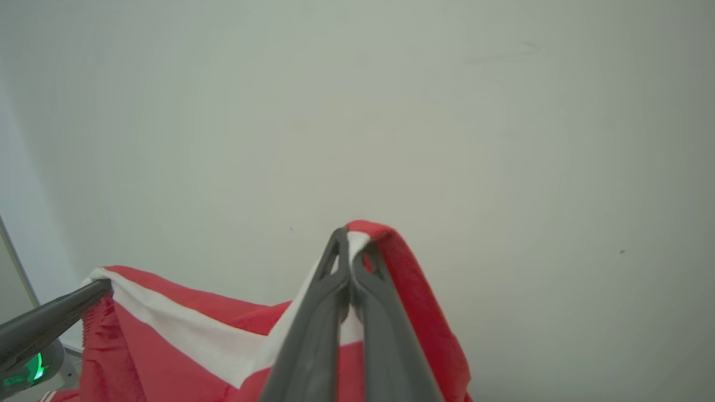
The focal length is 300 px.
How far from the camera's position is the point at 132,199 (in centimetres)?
77.6

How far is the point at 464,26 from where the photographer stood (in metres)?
0.447

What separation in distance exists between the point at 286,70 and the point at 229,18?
11.5 cm

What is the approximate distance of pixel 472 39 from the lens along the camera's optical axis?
44.4cm

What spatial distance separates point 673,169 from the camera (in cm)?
38.8

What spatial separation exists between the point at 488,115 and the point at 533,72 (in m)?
0.080

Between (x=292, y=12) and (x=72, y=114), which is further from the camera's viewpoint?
(x=72, y=114)

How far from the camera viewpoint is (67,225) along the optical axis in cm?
83.2

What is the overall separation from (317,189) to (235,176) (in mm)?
198

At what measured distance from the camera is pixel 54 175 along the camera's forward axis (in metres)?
0.791

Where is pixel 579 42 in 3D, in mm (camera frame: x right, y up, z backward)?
(296, 213, -394)

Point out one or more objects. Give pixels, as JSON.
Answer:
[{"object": "garment", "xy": [177, 344]}]

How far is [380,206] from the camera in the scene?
1.824 feet

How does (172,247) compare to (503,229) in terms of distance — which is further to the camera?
(172,247)

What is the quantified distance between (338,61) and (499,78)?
26.0cm

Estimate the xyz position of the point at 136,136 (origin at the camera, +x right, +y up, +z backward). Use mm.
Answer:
(-554, 161, -750)

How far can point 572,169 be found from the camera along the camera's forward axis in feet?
1.428

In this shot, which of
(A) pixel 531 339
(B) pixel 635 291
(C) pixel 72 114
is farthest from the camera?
(C) pixel 72 114
